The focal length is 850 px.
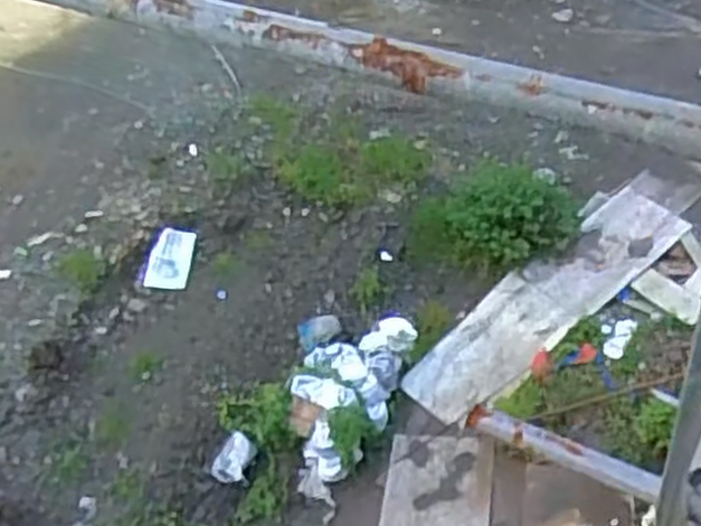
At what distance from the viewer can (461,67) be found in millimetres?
784

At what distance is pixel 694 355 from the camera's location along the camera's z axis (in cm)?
98.1

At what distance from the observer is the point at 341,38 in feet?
2.773

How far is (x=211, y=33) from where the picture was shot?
933mm

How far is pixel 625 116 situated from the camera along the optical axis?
711mm

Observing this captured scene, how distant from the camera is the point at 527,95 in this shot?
75.2 cm

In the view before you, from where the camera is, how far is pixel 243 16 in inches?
35.84

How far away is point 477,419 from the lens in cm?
159.1
